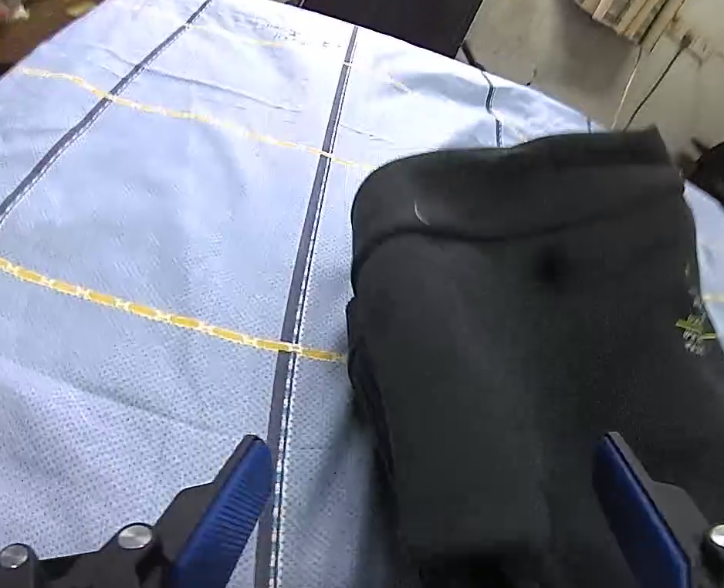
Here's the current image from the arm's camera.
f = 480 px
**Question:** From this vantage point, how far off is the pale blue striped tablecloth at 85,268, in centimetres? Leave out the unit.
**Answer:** 19.0

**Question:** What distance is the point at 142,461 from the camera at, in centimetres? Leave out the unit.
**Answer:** 15.1

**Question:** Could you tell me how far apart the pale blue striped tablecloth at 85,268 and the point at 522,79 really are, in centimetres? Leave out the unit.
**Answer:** 134.8

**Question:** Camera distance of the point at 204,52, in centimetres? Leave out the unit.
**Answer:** 34.6

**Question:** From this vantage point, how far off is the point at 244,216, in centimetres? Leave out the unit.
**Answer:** 24.3

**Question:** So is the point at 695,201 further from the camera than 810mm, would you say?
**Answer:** no

